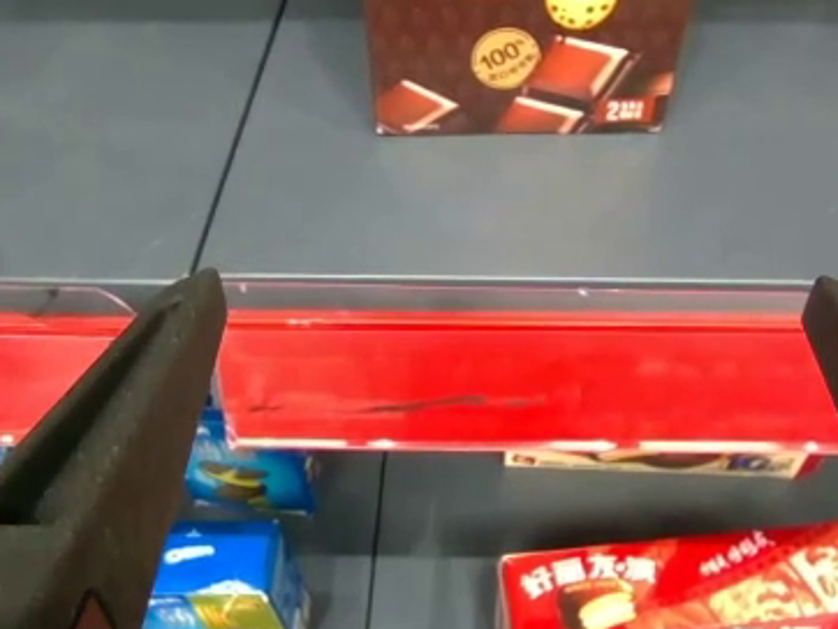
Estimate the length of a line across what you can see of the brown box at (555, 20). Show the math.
Physical size ≈ 8.7 cm
Edge pixels: (366, 20), (688, 20)
Apparent size = 688 - 366 = 322 px
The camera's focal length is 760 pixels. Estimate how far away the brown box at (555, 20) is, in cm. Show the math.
Distance from the camera = focal length * physical size / apparent size = 760 * 8.7 / 322 = 20.5 cm
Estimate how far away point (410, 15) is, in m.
0.20
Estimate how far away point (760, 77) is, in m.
0.25
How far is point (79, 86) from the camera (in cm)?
25.5
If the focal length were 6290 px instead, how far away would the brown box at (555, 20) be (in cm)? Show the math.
Distance from the camera = focal length * physical size / apparent size = 6290 * 8.7 / 322 = 169.9 cm
